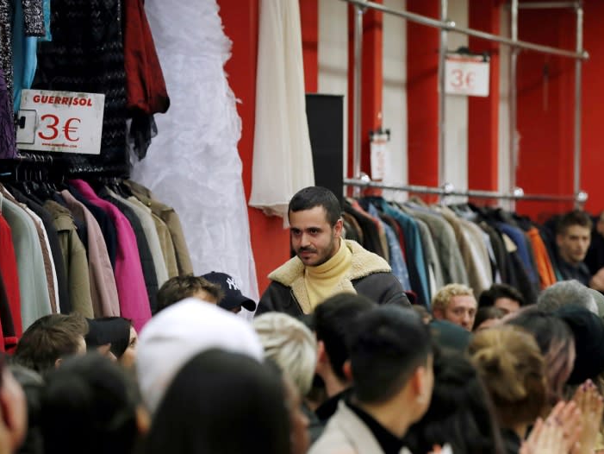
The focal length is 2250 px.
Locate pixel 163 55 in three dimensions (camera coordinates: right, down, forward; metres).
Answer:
(-0.68, -0.84, 11.10)

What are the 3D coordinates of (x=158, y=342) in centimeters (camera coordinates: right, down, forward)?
(-26, 21, 407)

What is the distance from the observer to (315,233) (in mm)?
7897

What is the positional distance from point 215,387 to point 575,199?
14856 mm

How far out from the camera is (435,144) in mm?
16715

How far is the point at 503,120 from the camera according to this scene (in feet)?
62.7

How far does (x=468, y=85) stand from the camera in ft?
53.2

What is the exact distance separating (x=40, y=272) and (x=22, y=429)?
5.28m

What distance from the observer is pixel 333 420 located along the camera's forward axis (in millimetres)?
4710

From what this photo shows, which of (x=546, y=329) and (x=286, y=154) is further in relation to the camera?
(x=286, y=154)

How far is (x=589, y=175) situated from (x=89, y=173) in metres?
9.21

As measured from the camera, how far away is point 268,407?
3474 mm

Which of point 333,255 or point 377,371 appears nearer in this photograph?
point 377,371

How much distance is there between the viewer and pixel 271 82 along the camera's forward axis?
447 inches

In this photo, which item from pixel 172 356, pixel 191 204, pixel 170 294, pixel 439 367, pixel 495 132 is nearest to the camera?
pixel 172 356

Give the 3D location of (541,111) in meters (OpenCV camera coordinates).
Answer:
(2.04, -0.98, 19.21)

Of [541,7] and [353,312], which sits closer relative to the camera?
[353,312]

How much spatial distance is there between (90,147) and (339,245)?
7.59 feet

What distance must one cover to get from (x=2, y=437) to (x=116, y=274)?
6.34 m

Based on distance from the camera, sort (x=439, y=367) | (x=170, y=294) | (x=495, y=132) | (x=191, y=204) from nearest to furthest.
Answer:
(x=439, y=367)
(x=170, y=294)
(x=191, y=204)
(x=495, y=132)

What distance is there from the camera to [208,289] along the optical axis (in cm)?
788

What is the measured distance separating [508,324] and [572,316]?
484mm

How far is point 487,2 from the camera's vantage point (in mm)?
17823
